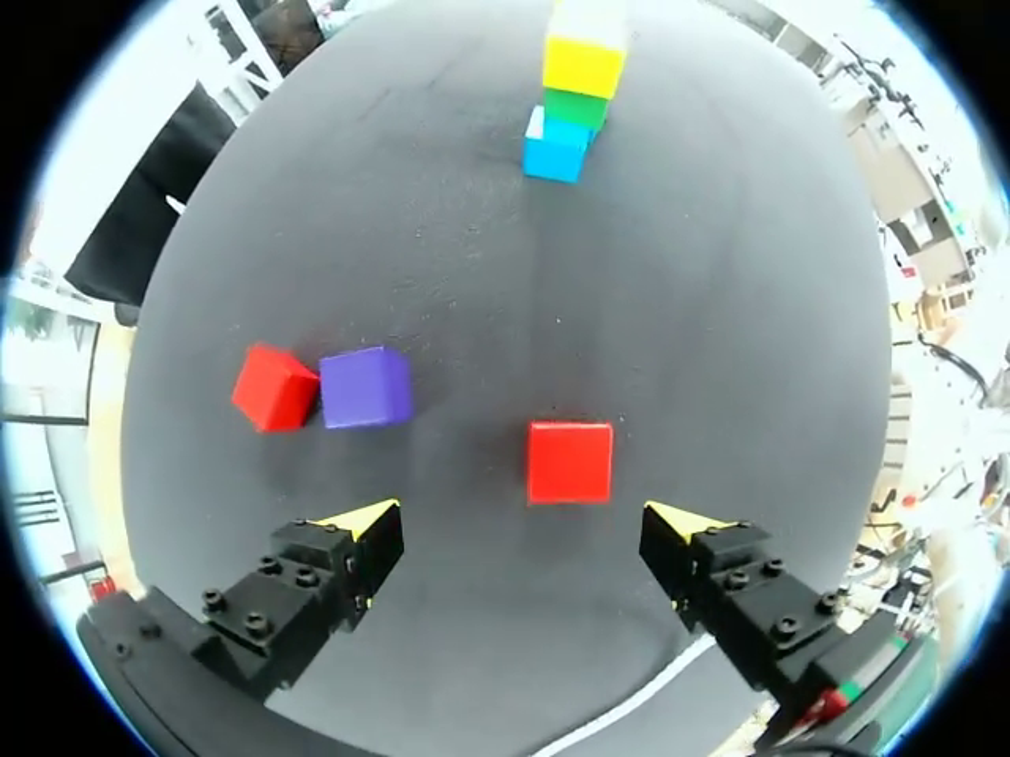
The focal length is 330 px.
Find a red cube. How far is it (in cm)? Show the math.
Pixel: (570, 464)
Edges: (526, 463), (611, 463)
Size in pixels = 611 - 526 = 85 px
Actual size ≈ 3.2 cm
Depth = focal length · actual size / size in pixels = 330 · 3.2 / 85 = 12.4 cm
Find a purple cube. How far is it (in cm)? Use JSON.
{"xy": [366, 385], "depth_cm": 11.8}
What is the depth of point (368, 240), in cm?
15.2
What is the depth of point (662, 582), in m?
0.081
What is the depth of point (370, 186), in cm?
15.4
